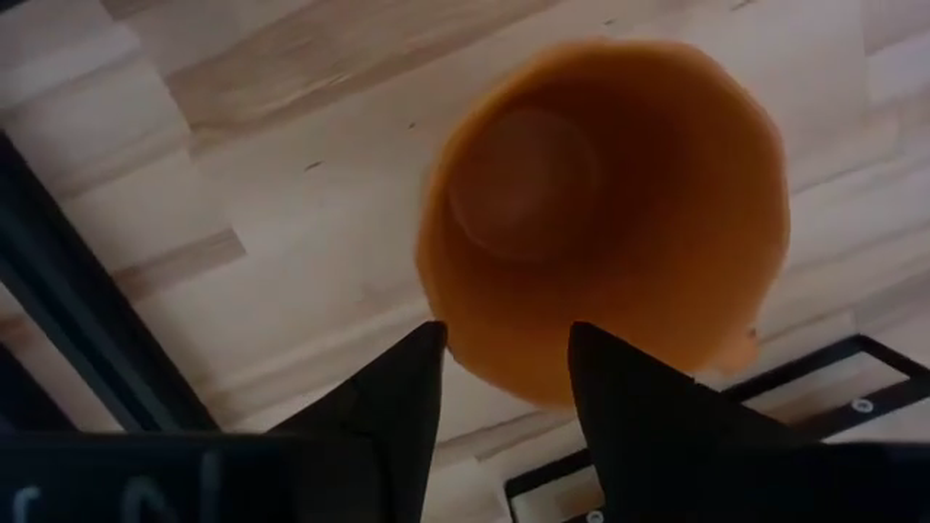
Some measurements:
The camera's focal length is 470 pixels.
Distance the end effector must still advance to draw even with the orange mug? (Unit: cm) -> 8.7 centimetres
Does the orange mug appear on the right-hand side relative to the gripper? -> Yep
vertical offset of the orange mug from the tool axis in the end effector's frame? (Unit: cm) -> 1.2 centimetres up
